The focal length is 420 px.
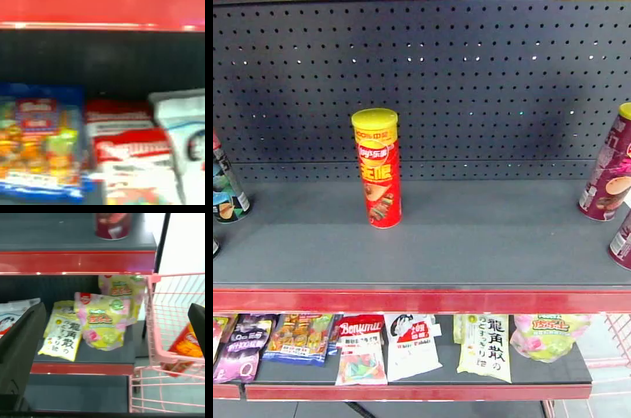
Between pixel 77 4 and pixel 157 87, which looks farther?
pixel 157 87

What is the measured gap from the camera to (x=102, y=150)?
0.68 metres

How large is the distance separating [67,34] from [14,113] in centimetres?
16.2

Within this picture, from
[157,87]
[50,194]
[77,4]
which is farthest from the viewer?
[157,87]

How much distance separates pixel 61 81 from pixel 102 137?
0.15m

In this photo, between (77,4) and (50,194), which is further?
(50,194)

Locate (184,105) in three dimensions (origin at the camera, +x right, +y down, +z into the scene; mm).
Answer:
(134, 7, 744)

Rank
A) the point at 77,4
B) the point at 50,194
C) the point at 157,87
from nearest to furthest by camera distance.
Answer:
the point at 77,4
the point at 50,194
the point at 157,87

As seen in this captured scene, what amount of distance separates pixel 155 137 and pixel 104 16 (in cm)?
39.5

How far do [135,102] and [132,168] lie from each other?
17.8 cm

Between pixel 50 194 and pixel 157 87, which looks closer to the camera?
pixel 50 194

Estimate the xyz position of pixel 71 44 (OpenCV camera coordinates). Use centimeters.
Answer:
(-5.7, -9.9, 73.0)

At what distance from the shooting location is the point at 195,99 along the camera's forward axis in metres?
0.76

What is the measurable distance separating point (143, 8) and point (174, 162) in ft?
1.32

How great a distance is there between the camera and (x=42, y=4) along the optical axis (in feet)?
1.07

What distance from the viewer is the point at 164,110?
28.70 inches

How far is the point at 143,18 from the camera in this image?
34.2cm

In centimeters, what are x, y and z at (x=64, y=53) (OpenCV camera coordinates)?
(-6.9, -8.5, 74.1)

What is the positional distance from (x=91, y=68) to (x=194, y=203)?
0.29 metres

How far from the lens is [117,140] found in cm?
69.4

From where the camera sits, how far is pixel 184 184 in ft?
2.22

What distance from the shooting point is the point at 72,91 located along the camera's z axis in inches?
30.36

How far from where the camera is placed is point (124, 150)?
67.9cm
